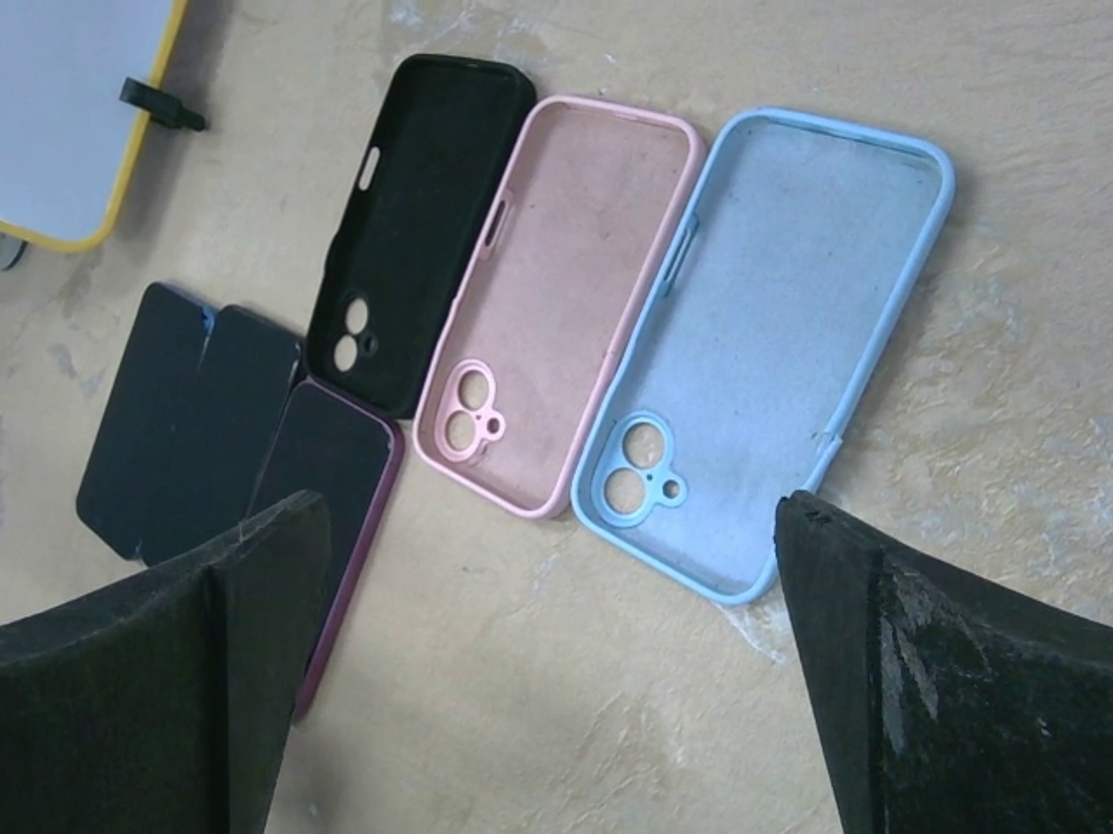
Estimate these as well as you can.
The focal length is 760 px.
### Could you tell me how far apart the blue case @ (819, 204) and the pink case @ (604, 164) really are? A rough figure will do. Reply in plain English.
8 centimeters or so.

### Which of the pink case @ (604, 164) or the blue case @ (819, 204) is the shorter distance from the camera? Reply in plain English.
the blue case

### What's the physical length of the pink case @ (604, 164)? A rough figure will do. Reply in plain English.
I'd say 15 centimeters.

